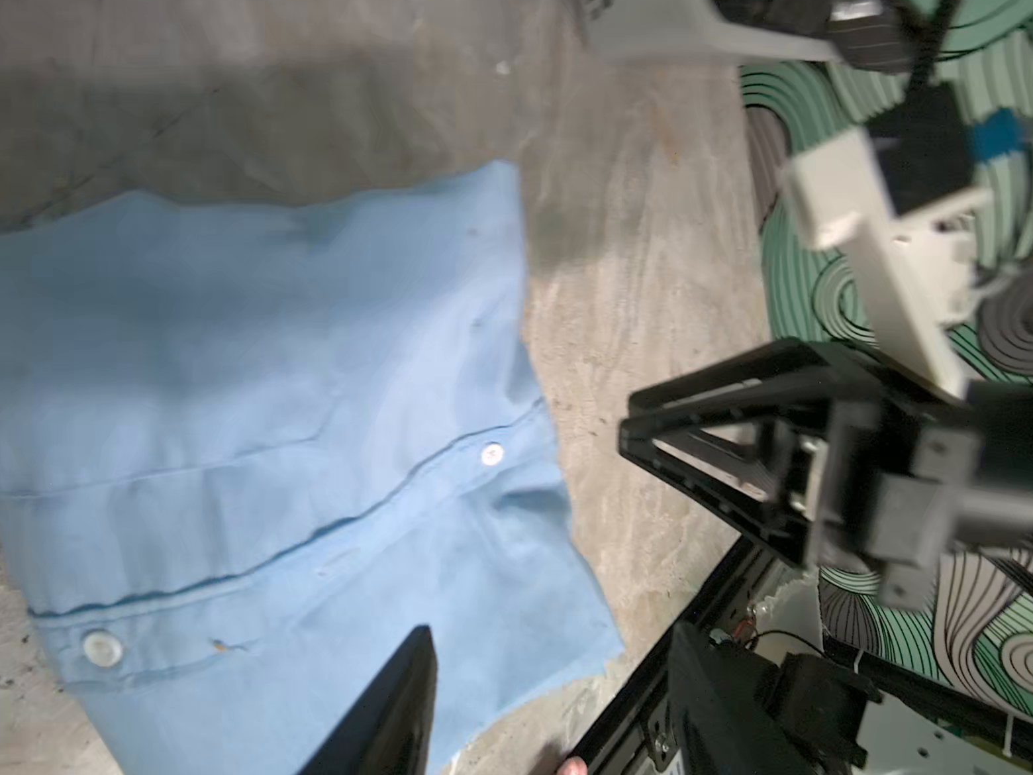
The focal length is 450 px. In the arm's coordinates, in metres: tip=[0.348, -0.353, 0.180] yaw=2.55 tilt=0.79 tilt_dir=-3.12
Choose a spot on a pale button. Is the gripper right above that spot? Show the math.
Pale button: at (104, 649)
Where the gripper would land: (376, 517)
Gap right in the picture ≈ -0.078 m
Gap up in the picture ≈ -0.026 m
Picture right, in the arm's axes = (cos(yaw), sin(yaw)) = (cos(2.55), sin(2.55)) = (-0.830, 0.558)
Picture up, in the arm's axes = (-sin(yaw), cos(yaw)) = (-0.558, -0.830)
Move = gap right × picture right + gap up × picture up = -0.078 × (-0.830, 0.558) + (-0.026) × (-0.558, -0.830) = (0.079, -0.022) m
Target = tip + move = (0.348, -0.353) + (0.079, -0.022) = (0.427, -0.375) m
Distance to move = √(0.079² + (-0.022)²) = 0.082 m
Lined up (within 0.02 m)? 0.082 ≥ 0.02, so no
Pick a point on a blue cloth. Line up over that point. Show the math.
Blue cloth: at (228, 389)
Where the gripper would land: (376, 517)
Gap right in the picture ≈ -0.047 m
Gap up in the picture ≈ 0.049 m
Picture right, in the arm's axes = (cos(yaw), sin(yaw)) = (cos(2.55), sin(2.55)) = (-0.830, 0.558)
Picture up, in the arm's axes = (-sin(yaw), cos(yaw)) = (-0.558, -0.830)
Move = gap right × picture right + gap up × picture up = -0.047 × (-0.830, 0.558) + 0.049 × (-0.558, -0.830) = (0.012, -0.067) m
Target = tip + move = (0.348, -0.353) + (0.012, -0.067) = (0.360, -0.420) m
Distance to move = √(0.012² + (-0.067)²) = 0.068 m
Lined up before moving (within 0.02 m)? 0.068 ≥ 0.02, so no
